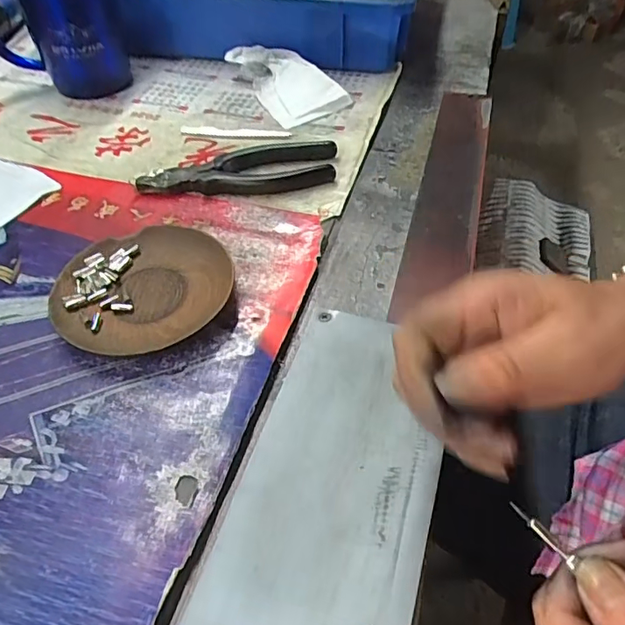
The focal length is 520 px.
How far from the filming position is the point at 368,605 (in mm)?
224

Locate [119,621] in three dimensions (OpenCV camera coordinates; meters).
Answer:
(-0.084, 0.134, 0.227)

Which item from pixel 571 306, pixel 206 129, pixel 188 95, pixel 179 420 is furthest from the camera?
pixel 188 95

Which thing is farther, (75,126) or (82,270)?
(75,126)

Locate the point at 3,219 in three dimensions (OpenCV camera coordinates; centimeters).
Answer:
(-24.2, -7.3, 40.9)

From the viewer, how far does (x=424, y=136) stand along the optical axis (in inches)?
18.84

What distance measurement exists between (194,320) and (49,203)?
7.50 inches

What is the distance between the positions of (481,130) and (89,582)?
45.6cm

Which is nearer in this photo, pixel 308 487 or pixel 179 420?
pixel 308 487

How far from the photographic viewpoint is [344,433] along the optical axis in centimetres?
27.6

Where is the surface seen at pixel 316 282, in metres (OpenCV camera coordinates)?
(0.003, -0.021, 0.363)

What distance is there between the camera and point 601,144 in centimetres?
153.5

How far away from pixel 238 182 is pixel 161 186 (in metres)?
0.063

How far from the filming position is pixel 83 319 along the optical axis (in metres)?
0.329

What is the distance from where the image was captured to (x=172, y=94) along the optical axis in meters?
0.535

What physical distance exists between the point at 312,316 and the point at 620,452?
22.3 cm

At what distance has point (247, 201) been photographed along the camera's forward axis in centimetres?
41.7

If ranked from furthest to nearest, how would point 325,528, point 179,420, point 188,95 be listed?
point 188,95
point 179,420
point 325,528

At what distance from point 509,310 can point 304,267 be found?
0.174 meters

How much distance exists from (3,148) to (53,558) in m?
0.381

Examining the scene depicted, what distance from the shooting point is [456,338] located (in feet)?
0.730

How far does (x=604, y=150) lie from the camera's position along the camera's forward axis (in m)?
1.535

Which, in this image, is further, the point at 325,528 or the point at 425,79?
the point at 425,79
